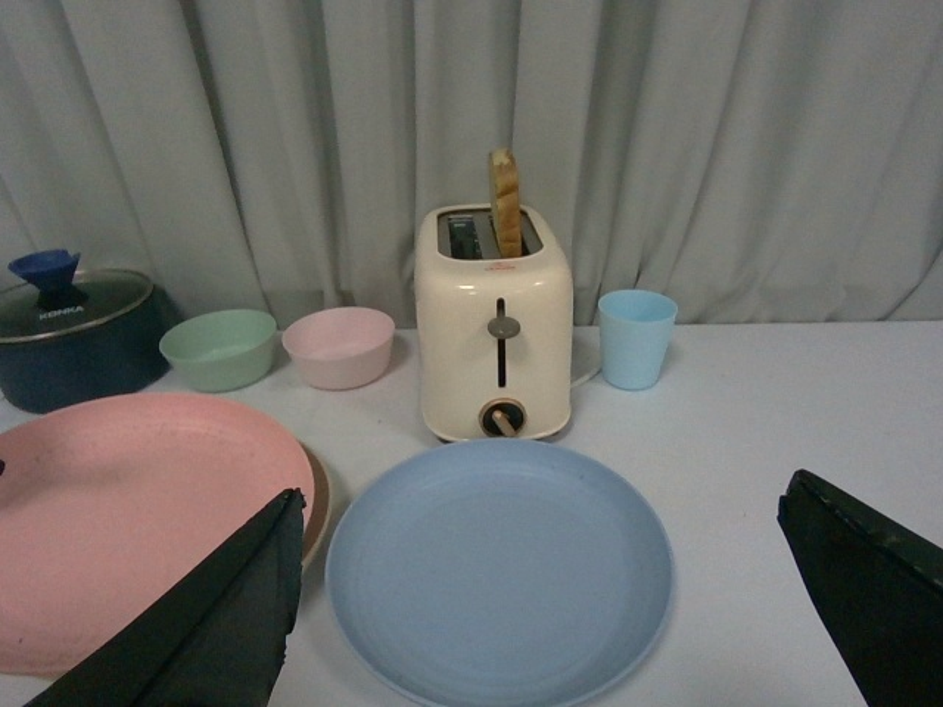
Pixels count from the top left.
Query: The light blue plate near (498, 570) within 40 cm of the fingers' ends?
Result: yes
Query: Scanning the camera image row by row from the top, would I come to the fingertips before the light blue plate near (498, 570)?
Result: yes
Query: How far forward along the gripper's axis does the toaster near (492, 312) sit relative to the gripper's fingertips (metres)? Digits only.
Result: 0.331
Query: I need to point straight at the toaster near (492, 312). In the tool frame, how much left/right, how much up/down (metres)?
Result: 0.007 right, 0.123 down
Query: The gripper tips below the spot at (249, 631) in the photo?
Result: no
